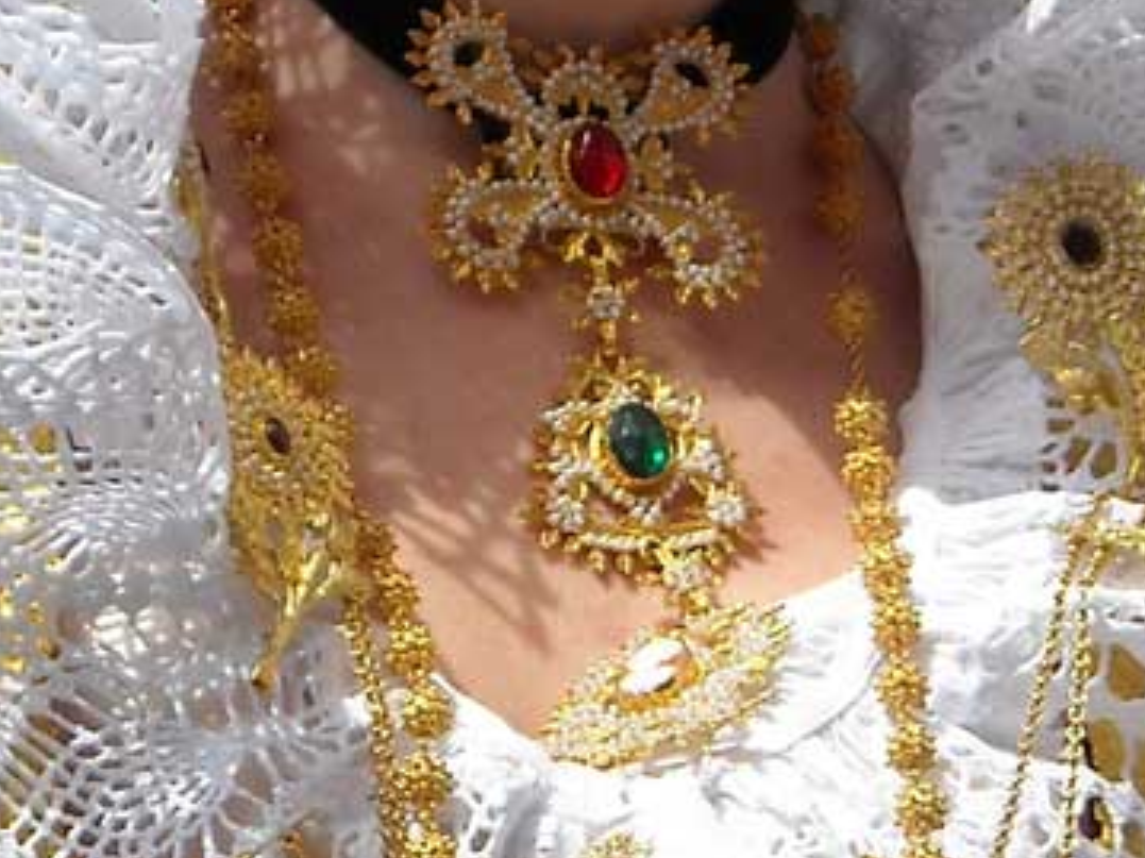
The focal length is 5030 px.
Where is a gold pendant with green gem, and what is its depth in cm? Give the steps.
Location: (636, 476)
Edges: (566, 387), (716, 578)
Size in pixels = sqrt((716 - 566)**2 + (578 - 387)**2) = 243 px
Physical size ~ 5.3 cm
Depth = focal length * physical size / size in pixels = 5030 * 5.3 / 243 = 109.7 cm
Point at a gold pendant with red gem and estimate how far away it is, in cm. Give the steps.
Location: (610, 237)
Edges: (495, 14), (680, 588)
Size in pixels = sqrt((680 - 495)**2 + (588 - 14)**2) = 603 px
Physical size ~ 13.6 cm
Depth = focal length * physical size / size in pixels = 5030 * 13.6 / 603 = 113.4 cm
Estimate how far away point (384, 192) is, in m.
1.128
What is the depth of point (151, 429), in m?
0.977
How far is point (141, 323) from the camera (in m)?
0.970
